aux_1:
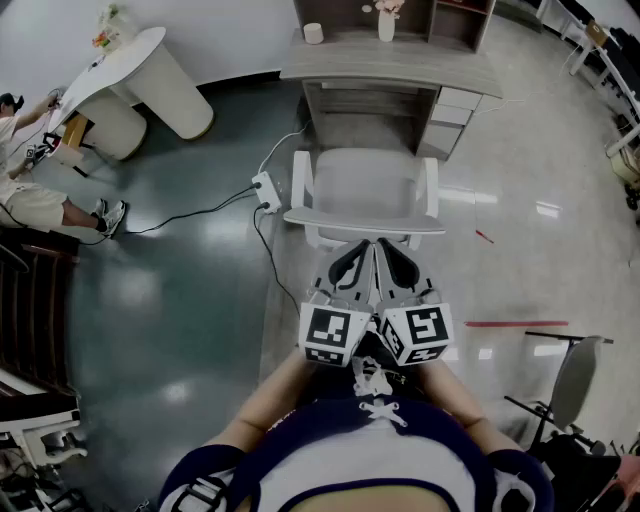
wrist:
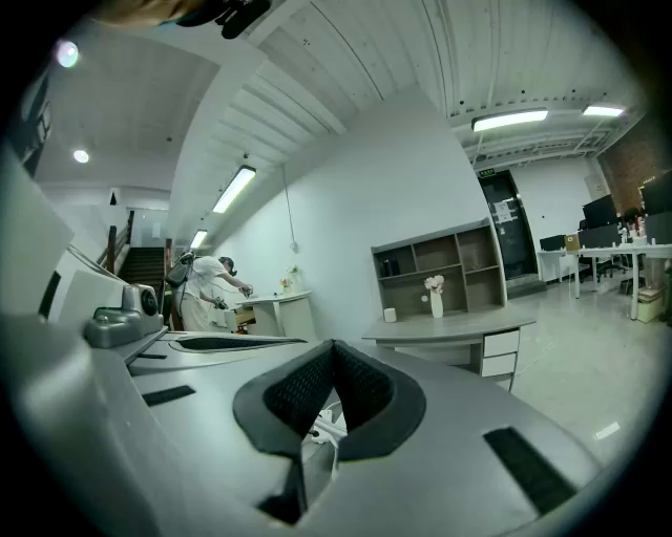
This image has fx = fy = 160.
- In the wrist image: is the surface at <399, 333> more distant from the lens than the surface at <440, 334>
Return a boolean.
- True
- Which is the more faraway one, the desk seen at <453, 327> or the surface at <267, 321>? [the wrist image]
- The surface at <267, 321>
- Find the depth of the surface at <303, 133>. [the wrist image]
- 160.4cm
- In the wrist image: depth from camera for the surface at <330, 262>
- 162.1cm
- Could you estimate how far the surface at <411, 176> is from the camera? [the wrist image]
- 112.8cm
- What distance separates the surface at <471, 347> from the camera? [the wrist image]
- 84.9cm
